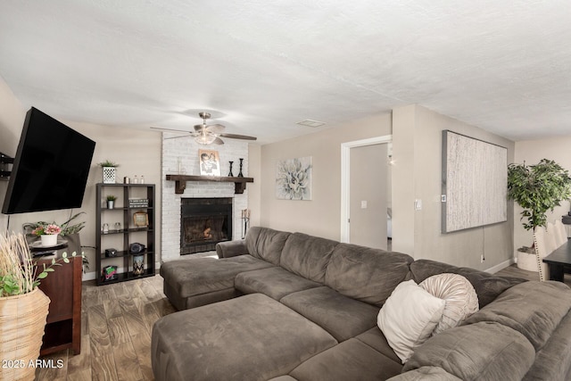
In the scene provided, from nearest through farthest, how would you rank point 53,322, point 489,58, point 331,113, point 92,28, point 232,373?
point 232,373 → point 92,28 → point 489,58 → point 53,322 → point 331,113

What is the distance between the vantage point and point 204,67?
88.0 inches

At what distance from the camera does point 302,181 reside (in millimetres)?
4848

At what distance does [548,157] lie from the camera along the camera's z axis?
4.84m

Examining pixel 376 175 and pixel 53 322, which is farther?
pixel 376 175

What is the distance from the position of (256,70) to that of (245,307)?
1853 millimetres

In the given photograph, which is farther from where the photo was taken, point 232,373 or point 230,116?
point 230,116

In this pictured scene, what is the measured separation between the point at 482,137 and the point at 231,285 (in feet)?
13.5

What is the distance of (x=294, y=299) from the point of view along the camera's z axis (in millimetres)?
2393

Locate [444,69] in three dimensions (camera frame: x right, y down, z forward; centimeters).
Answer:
(124, -94, 222)

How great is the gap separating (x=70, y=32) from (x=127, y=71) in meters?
0.57

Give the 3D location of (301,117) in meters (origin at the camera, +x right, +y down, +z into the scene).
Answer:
(0.20, -0.95, 3.71)

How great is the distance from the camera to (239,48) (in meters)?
1.93

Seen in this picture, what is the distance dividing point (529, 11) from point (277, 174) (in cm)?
429

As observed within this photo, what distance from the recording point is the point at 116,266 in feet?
14.3

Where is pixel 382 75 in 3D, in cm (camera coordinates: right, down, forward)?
(80, -95, 235)

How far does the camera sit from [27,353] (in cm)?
174

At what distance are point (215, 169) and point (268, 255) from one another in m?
2.28

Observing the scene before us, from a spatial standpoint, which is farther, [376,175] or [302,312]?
[376,175]

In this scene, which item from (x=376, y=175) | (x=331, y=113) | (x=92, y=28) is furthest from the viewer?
(x=376, y=175)

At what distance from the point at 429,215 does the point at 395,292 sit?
177 cm

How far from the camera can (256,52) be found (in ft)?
6.49

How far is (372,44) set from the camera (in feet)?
6.07
